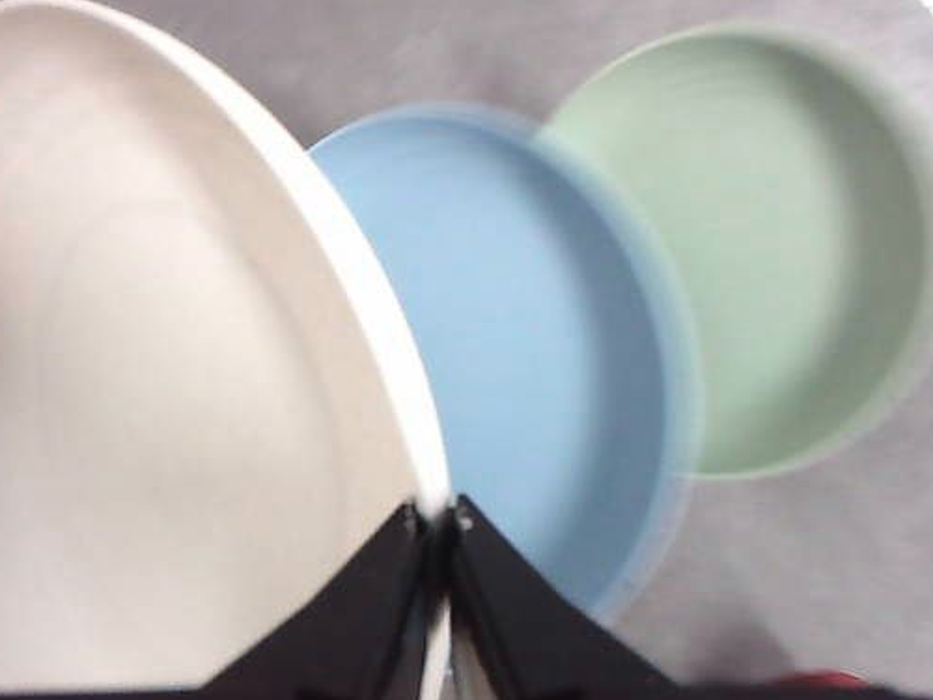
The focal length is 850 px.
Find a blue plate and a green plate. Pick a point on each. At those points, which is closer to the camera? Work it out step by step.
Blue plate: pixel (547, 320), depth ~ 29.2 cm
Green plate: pixel (777, 174), depth ~ 37.1 cm
Comparison: 29.2 < 37.1
Answer: blue plate
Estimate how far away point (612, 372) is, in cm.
27.7
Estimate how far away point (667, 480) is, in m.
0.259
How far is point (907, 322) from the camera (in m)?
0.343
